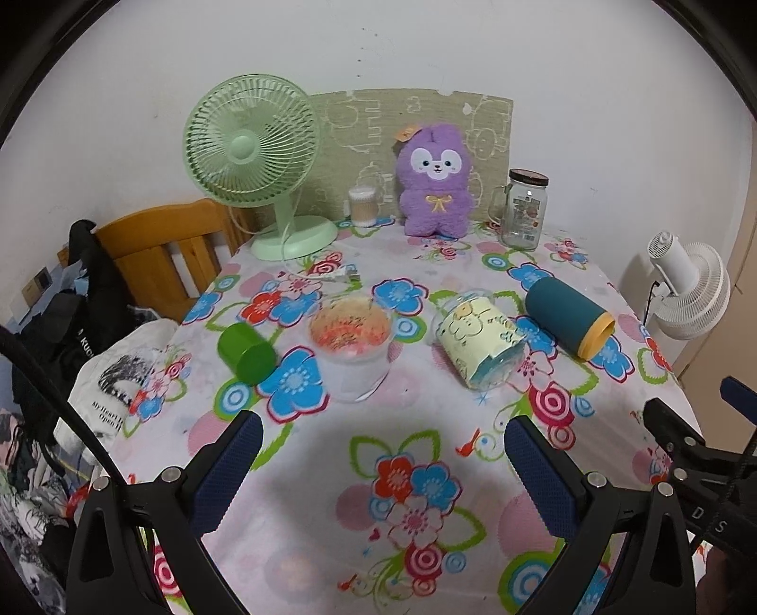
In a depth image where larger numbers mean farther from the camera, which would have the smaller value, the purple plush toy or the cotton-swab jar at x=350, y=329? the cotton-swab jar
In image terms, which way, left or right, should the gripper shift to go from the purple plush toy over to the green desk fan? left
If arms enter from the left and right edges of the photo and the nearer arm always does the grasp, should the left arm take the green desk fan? yes
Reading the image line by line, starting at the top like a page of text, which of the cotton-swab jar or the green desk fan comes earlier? the green desk fan
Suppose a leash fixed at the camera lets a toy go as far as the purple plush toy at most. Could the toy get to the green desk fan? yes
